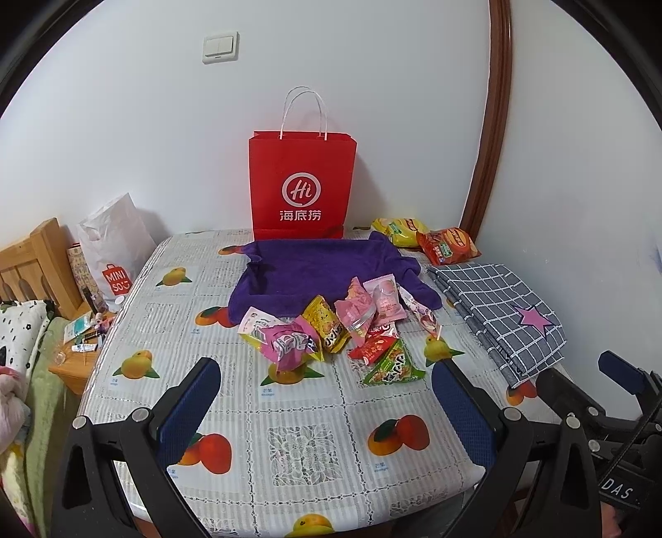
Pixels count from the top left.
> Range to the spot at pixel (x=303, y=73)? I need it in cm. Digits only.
45.1
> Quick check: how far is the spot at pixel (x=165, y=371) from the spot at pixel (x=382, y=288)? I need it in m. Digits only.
0.372
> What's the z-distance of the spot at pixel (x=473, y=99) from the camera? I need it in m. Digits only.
0.525
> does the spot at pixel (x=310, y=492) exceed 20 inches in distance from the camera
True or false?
False
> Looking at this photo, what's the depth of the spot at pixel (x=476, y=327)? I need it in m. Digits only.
0.417
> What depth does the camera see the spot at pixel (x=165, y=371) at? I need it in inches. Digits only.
12.2
